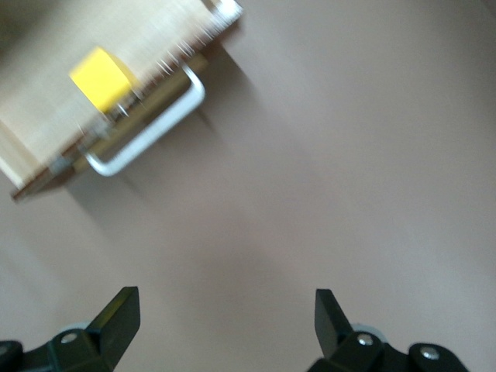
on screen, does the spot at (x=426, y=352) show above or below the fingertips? below
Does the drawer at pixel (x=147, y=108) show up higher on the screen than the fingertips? yes
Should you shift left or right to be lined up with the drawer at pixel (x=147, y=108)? left
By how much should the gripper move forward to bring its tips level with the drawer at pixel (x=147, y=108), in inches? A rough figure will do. 8 in
